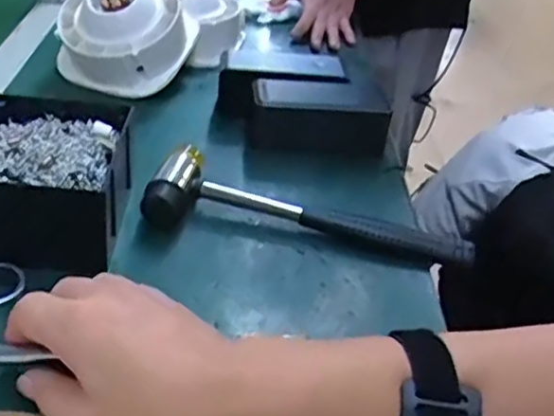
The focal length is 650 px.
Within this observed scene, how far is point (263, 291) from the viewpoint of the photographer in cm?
47.7

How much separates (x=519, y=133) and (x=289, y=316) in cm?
60.6

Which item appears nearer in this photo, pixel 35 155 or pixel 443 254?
pixel 35 155

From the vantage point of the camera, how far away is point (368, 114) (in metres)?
0.607

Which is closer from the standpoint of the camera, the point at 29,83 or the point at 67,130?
the point at 67,130

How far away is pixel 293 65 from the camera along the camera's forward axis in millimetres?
672

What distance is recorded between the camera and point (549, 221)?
67.3 cm

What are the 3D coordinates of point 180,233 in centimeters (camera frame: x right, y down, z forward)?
(-7.5, 2.0, 50.5)

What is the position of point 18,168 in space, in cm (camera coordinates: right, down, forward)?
(-17.8, -2.7, 44.0)

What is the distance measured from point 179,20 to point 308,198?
26.0 centimetres

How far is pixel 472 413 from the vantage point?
30.1 cm

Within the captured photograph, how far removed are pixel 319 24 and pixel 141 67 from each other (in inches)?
12.25

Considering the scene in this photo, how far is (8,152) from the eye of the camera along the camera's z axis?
0.452 metres

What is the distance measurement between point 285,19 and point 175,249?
0.494 m

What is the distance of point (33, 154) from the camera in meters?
0.452

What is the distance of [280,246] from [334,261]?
0.043m

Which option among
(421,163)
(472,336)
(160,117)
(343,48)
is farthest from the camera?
(421,163)

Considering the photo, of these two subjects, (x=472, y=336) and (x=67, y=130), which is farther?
(x=67, y=130)

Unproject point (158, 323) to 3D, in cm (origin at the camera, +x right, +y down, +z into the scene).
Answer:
(-5.9, 5.7, 32.5)

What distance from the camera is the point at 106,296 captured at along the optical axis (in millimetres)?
340

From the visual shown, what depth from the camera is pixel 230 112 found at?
64.9 centimetres

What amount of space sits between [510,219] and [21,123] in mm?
486

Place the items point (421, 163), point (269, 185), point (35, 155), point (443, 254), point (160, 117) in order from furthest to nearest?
1. point (421, 163)
2. point (160, 117)
3. point (269, 185)
4. point (443, 254)
5. point (35, 155)
